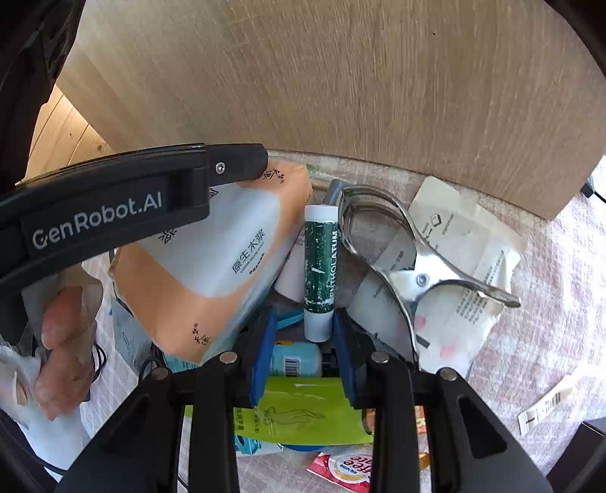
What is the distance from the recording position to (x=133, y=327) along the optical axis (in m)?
0.159

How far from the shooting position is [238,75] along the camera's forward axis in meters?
0.103

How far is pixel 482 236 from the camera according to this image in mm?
96

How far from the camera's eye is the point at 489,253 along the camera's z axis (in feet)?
0.296

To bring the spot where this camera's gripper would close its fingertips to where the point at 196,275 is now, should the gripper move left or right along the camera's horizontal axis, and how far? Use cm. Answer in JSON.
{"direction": "left", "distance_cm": 4.6}

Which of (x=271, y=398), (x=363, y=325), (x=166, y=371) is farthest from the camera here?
(x=363, y=325)

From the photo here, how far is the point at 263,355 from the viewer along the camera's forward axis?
83 mm

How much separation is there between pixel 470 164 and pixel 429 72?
0.191 ft

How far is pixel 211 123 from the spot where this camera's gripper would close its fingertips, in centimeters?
15.9

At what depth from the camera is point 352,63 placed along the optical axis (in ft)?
0.259

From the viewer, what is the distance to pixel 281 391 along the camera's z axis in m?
0.090

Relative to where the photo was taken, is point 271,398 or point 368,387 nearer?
point 368,387

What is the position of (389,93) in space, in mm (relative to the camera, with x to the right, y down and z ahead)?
(41, -76, 87)

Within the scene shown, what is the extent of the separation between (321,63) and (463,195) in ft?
0.348

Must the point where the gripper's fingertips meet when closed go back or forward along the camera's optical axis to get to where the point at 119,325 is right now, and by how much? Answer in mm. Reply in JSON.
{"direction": "forward", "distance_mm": 42}

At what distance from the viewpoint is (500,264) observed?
8.7cm

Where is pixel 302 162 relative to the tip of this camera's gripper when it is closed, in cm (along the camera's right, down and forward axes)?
(-0.2, -9.8, 2.0)

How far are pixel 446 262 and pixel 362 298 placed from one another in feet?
0.149

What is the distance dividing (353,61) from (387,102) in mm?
27

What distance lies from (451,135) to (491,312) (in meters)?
0.090

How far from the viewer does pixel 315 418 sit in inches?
3.24

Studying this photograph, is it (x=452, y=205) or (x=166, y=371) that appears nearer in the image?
(x=166, y=371)

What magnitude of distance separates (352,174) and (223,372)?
12.7 cm

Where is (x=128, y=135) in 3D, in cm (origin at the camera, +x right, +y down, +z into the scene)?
(-22.1, -14.8, 20.2)

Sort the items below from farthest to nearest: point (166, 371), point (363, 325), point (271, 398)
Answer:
1. point (363, 325)
2. point (271, 398)
3. point (166, 371)

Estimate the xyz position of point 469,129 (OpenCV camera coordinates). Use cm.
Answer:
(8.1, -6.1, 8.1)
